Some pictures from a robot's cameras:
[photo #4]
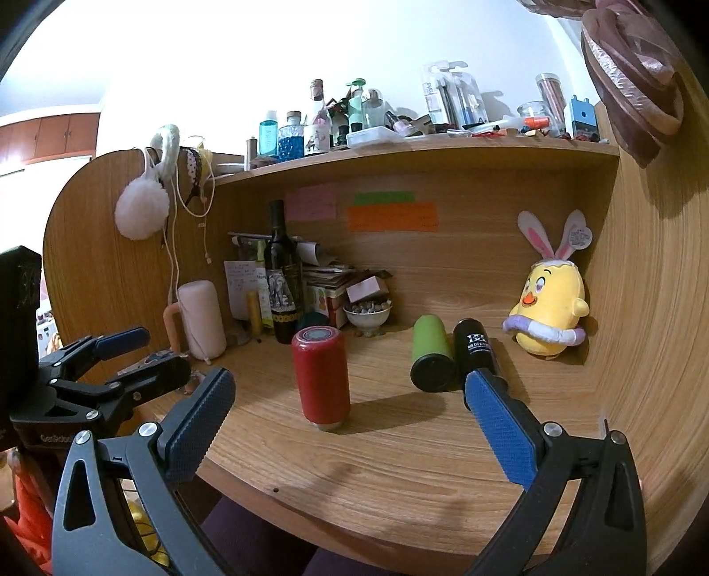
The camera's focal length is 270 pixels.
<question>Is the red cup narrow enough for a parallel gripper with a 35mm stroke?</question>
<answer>Nope.</answer>
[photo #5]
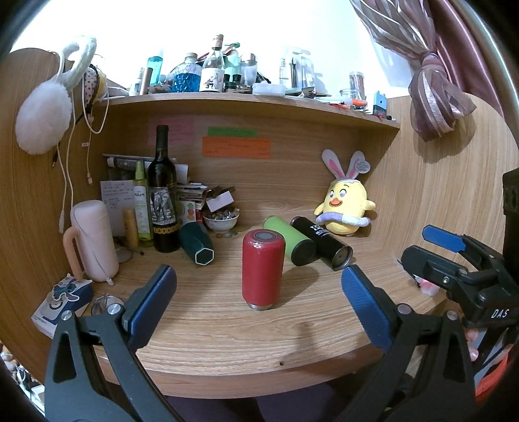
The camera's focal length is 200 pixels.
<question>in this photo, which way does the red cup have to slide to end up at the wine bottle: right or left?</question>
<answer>Left.</answer>
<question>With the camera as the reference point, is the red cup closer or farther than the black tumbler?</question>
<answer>Closer.</answer>
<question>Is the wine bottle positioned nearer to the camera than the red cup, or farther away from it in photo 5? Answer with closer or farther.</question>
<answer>Farther.</answer>
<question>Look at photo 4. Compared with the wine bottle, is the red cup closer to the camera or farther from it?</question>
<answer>Closer.</answer>
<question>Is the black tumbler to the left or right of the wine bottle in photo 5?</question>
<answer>Right.</answer>
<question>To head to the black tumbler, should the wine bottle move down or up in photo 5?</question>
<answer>Down.</answer>
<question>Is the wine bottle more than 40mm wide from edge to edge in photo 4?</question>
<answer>Yep.</answer>
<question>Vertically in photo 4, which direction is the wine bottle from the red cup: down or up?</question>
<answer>Up.</answer>
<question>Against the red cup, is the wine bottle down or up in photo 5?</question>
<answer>Up.</answer>
